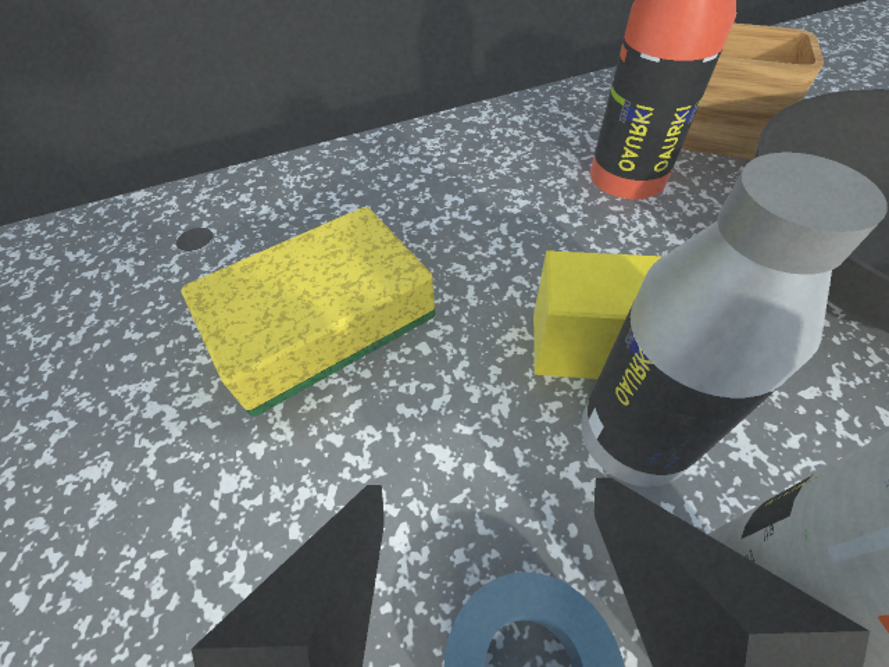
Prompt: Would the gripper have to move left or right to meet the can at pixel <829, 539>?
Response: Right.

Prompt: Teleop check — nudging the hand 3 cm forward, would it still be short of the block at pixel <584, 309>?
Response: Yes.

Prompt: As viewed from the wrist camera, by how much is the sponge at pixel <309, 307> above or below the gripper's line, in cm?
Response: 5.2 cm up.

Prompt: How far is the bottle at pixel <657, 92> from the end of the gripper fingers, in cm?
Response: 24.6 cm.

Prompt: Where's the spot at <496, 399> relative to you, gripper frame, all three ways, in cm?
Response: 1.1 cm right / 0.7 cm up / 7.8 cm forward.

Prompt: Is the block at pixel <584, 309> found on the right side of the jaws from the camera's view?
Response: Yes.

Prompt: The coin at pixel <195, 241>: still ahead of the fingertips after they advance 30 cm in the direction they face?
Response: No.

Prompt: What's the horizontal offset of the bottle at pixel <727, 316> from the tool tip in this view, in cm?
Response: 6.0 cm right.

